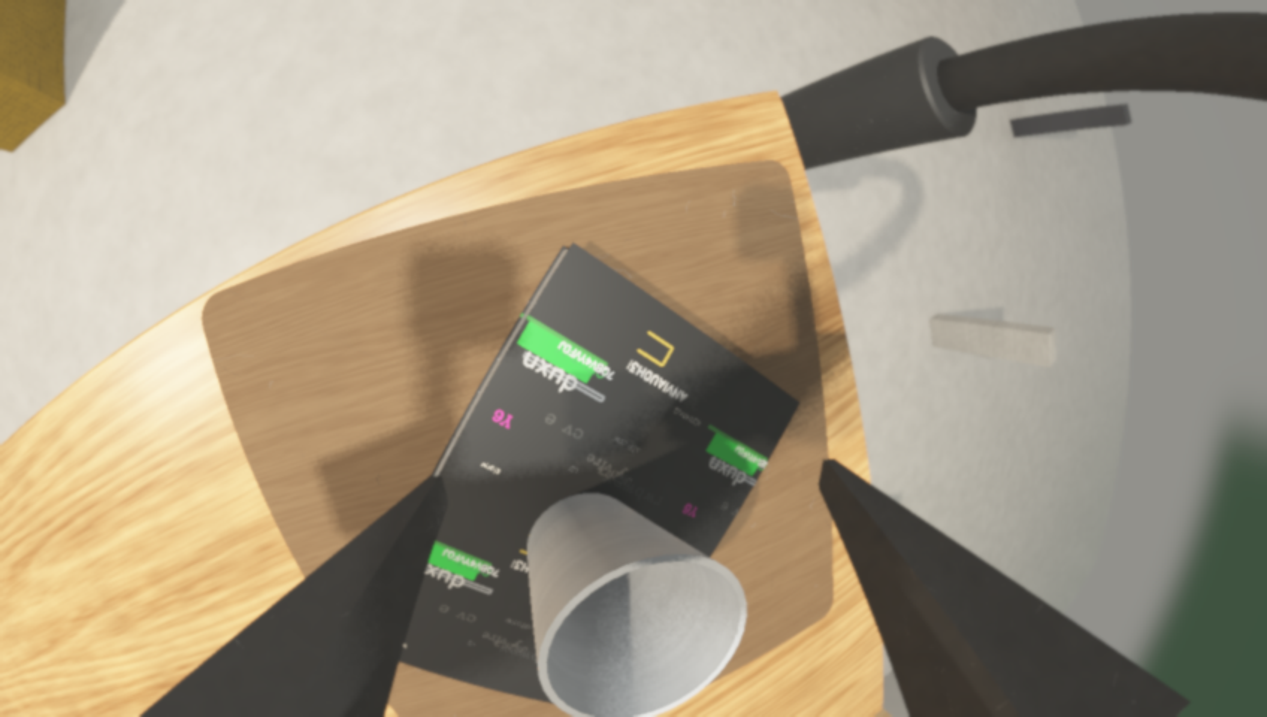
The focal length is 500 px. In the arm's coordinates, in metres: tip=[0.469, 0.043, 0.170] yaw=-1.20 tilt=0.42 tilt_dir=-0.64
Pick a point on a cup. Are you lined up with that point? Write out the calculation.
Cup: at (632, 617)
Going straight down, the gripper lands at: (547, 398)
Error right in the image ≈ 0.025 m
Error up in the image ≈ -0.107 m
Image right, in the arm's axes = (cos(yaw), sin(yaw)) = (cos(-1.20), sin(-1.20)) = (0.362, -0.932)
Image up, in the arm's axes = (-sin(yaw), cos(yaw)) = (0.932, 0.362)
Move = error right * image right + error up * image up = 0.025 * (0.362, -0.932) + (-0.107) * (0.932, 0.362) = (-0.091, -0.062) m
Goal = tip + move = (0.469, 0.043) + (-0.091, -0.062) = (0.378, -0.019) m
Distance to move = sqrt((-0.091)^2 + (-0.062)^2) = 0.110 m
Lined up (within 0.02 m)? 0.110 >= 0.02, so no
